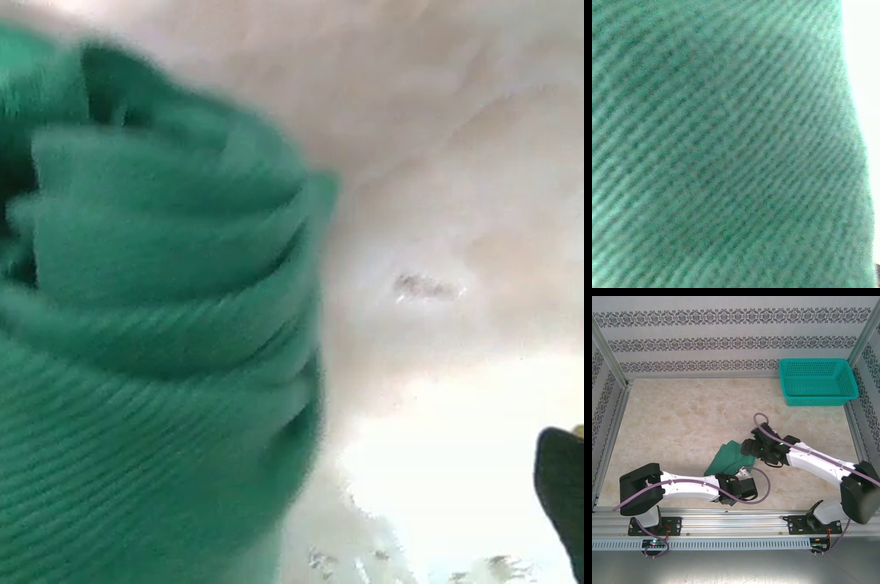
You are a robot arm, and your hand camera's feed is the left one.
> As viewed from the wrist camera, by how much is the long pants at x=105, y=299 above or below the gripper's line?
0.012 metres up.
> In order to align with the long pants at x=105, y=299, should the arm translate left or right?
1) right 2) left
2
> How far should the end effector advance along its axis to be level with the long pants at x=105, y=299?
0.021 metres.
